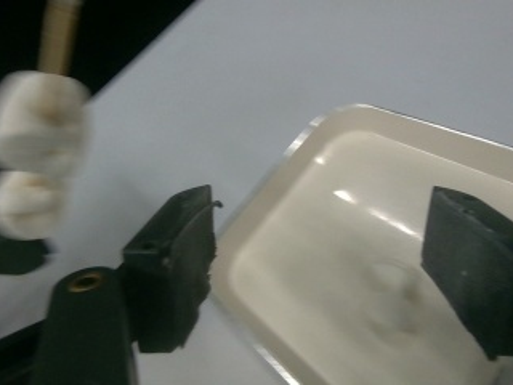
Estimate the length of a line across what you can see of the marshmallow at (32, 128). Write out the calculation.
Physical size ~ 3.0 cm
Endpoints: (25, 170), (43, 74)
Size in pixels = sqrt((43 - 25)**2 + (170 - 74)**2) = 98 px
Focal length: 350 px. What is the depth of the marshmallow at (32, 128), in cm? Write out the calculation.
Distance = focal length * physical size / size in pixels = 350 * 3.0 / 98 = 10.7 cm
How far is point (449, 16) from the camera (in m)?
0.265
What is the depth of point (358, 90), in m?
0.260
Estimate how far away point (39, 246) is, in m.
0.139
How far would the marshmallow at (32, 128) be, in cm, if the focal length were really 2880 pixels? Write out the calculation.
Distance = focal length * physical size / size in pixels = 2880 * 3.0 / 98 = 88.2 cm
